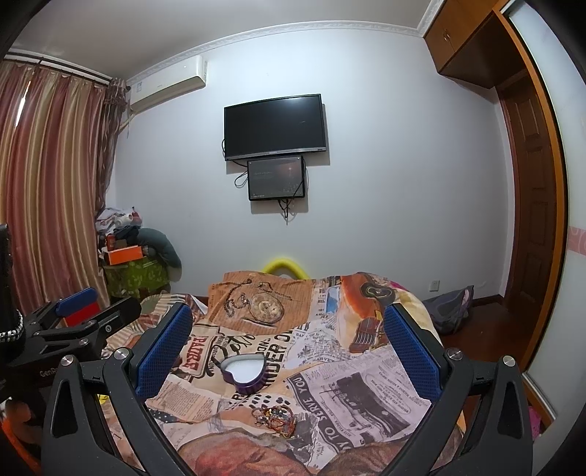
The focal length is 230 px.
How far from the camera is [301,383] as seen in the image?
1.167ft

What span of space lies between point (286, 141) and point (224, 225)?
2.549 feet

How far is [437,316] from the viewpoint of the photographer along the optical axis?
1270mm

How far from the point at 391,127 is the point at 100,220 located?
2543 mm

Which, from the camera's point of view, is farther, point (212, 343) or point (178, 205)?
point (178, 205)

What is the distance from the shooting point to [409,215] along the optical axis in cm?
146.1

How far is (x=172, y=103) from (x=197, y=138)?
1.721 feet

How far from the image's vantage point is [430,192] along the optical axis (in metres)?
1.401

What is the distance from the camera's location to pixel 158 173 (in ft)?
5.661

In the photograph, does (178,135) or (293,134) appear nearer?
(293,134)

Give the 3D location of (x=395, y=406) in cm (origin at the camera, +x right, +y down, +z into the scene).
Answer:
(19.1, 28.6, 28.3)

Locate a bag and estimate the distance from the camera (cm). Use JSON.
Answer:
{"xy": [451, 308], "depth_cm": 123.9}

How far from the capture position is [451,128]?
127.0 cm

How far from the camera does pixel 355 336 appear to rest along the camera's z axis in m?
0.570

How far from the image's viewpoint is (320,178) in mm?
1526

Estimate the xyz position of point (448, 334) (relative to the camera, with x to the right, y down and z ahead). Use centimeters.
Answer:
(117.6, 67.1, 122.4)

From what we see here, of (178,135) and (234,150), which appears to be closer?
(234,150)

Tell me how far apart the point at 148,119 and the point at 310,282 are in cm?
209.8
